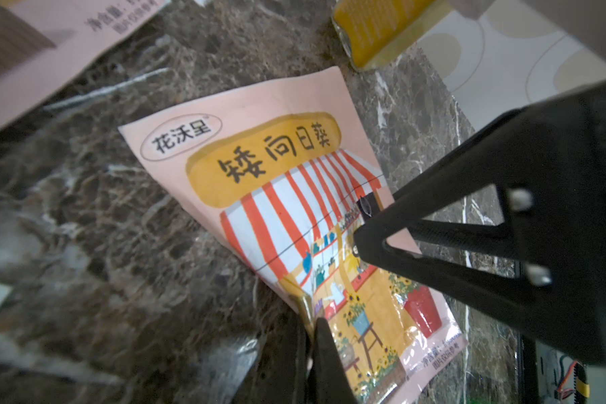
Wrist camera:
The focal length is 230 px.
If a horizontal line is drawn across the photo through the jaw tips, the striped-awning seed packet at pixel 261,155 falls above it.
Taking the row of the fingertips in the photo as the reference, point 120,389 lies below it.
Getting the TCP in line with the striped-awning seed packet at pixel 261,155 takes 1.9 centimeters left and 6.2 centimeters up.
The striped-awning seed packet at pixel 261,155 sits 9.4 centimeters from the camera.
